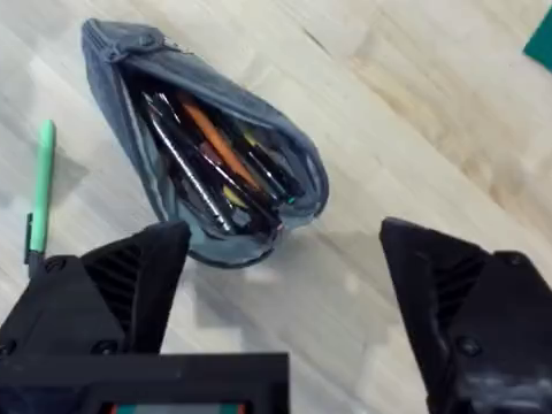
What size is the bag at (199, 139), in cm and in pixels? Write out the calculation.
Real size ≈ 21.2 cm
Edge pixels: (95, 20), (282, 234)
Size in the image = √((282 - 95)² + (234 - 20)²) = 284 px
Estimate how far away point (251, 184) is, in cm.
34.1
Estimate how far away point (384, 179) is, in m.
0.39
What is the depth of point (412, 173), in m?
0.39
